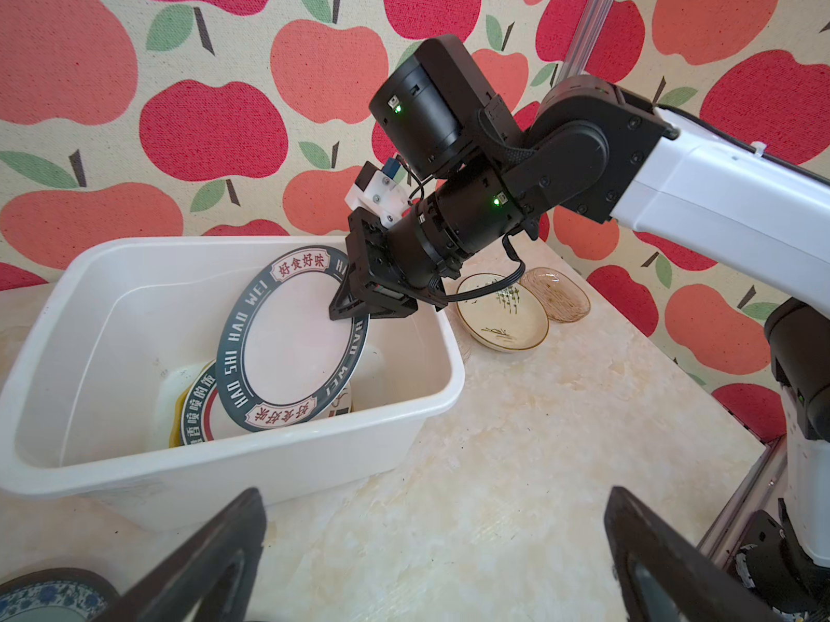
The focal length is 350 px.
* **fingertips to the blue flowered plate located at (60, 594):** Left 12.4 in; down 9.8 in; forward 4.0 in.
* **side shift to align with the white plastic bin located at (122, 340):** Left 12.5 in.
* **gripper advance to level with the white plastic bin:** 9.7 in.
